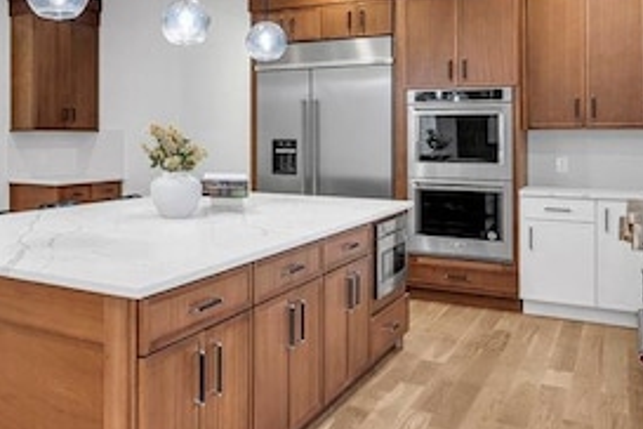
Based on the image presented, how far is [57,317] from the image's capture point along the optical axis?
2.05 m

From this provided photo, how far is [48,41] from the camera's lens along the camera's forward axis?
239 inches

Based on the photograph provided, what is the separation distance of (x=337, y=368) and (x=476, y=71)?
280 centimetres

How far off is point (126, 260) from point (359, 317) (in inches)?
70.0

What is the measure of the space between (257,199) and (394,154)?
167 cm

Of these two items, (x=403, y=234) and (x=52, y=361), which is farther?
(x=403, y=234)

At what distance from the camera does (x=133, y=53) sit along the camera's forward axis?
6.61 m

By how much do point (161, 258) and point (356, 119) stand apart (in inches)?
144

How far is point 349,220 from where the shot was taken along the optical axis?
346cm

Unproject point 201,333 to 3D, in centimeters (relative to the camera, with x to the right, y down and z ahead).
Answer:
(-38, 36, 229)

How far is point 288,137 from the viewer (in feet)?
19.4

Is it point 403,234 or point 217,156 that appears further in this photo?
point 217,156

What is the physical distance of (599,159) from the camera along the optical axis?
5806 millimetres

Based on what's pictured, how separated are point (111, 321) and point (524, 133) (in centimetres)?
417

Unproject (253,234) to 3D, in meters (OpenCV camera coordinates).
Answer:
(-0.27, 0.07, 2.83)

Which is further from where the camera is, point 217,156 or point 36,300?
point 217,156

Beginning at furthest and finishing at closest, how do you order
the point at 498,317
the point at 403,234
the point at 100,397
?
the point at 498,317 → the point at 403,234 → the point at 100,397

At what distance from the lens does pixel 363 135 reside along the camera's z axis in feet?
18.8

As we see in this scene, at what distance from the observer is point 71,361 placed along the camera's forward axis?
2047mm

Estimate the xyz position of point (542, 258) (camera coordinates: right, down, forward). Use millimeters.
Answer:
(1437, 261, 5451)

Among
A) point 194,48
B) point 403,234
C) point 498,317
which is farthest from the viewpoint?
point 194,48

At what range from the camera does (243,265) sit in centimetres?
251

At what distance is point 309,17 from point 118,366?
4.37 metres
